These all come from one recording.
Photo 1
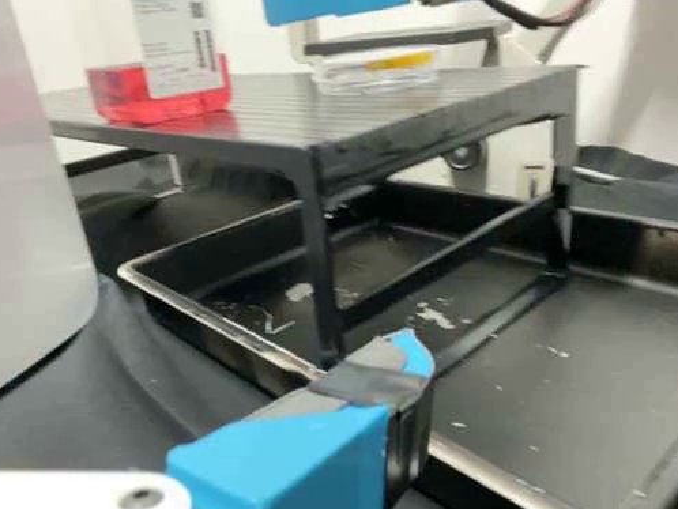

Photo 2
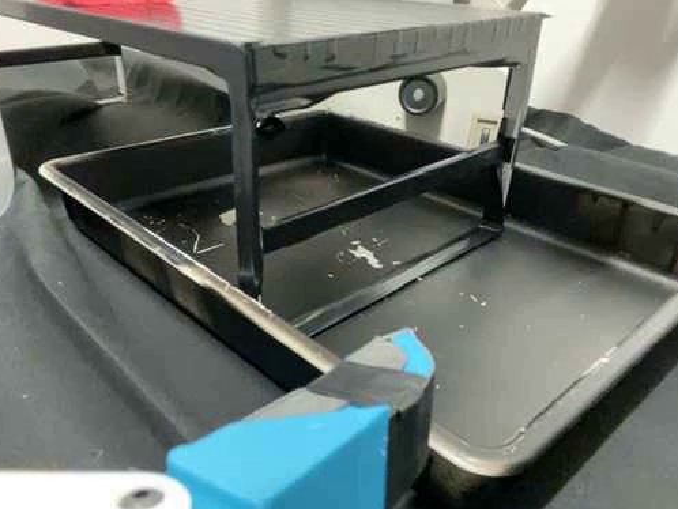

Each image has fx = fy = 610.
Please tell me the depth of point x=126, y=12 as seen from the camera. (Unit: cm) Around 32.0 cm
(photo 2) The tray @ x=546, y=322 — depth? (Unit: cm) Around 35.6 cm
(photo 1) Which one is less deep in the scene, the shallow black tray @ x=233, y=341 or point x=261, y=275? The shallow black tray @ x=233, y=341
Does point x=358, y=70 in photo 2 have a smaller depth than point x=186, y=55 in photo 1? Yes
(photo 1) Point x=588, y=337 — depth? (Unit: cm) Around 38.2 cm
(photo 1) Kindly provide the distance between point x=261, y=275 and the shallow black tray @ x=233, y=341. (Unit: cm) Around 17.8 cm
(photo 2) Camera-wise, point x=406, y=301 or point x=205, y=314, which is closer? Point x=205, y=314
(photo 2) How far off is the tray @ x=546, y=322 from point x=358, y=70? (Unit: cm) Around 18.2 cm
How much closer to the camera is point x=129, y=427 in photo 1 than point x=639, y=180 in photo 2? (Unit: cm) 20.9 cm
